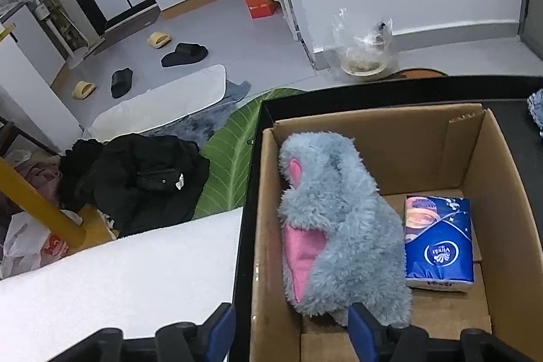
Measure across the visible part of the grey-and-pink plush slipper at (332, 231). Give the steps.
Real size: about 7.5 cm
Endpoints: (281, 235), (403, 226)
Size in the image = sqrt((403 - 281)^2 + (235 - 226)^2) = 122 px
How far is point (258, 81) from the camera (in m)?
1.193
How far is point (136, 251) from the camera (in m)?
0.330
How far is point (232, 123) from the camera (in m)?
1.096
